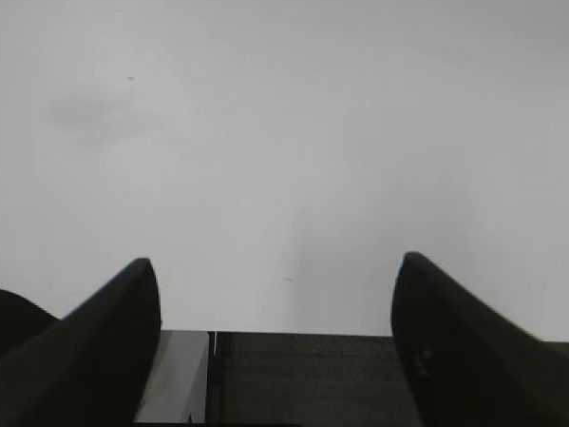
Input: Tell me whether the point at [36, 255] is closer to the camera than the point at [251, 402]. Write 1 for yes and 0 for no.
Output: 1
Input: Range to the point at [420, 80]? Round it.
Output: 0.30 m.
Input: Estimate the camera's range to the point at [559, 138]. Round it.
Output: 0.30 m.
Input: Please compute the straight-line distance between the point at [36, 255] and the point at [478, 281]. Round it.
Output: 0.29 m.
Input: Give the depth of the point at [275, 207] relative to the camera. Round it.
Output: 0.30 m.
